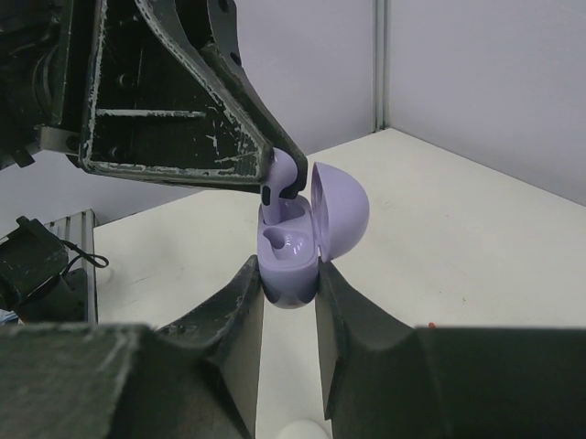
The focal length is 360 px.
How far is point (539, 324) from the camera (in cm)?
38.5
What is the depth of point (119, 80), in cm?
14.4
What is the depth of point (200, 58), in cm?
13.4
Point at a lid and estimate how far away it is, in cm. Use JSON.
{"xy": [341, 213], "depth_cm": 11.2}
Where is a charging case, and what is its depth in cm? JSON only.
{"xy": [291, 251], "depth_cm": 12.1}
